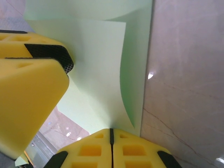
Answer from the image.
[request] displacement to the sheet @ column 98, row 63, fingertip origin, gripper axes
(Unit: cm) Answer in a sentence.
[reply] Move the gripper 0.7 cm left, 5.2 cm up and 0.2 cm back.
